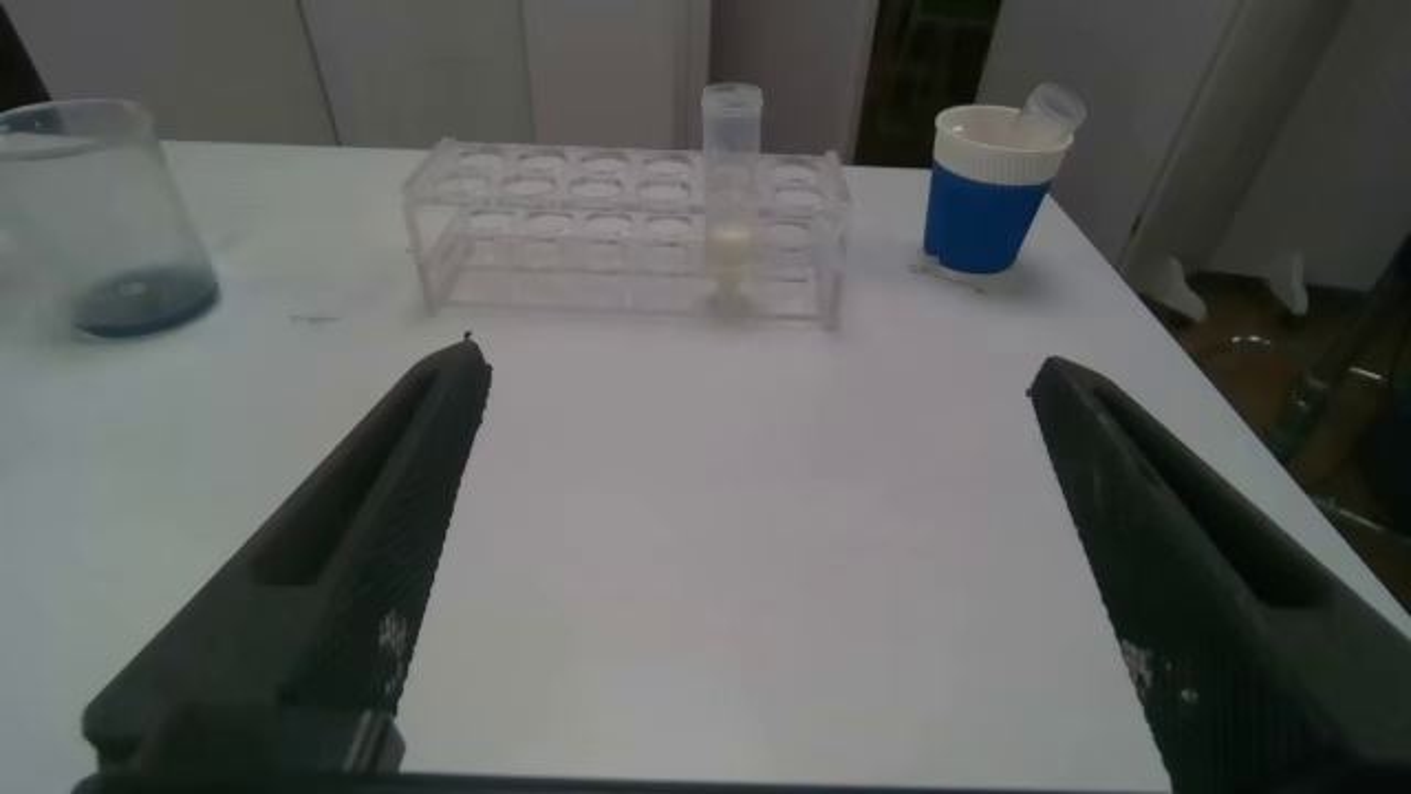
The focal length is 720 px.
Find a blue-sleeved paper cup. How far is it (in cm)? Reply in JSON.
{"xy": [993, 168], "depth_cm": 40.3}
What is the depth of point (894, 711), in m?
0.24
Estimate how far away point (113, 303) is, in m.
0.38
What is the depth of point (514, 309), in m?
0.42
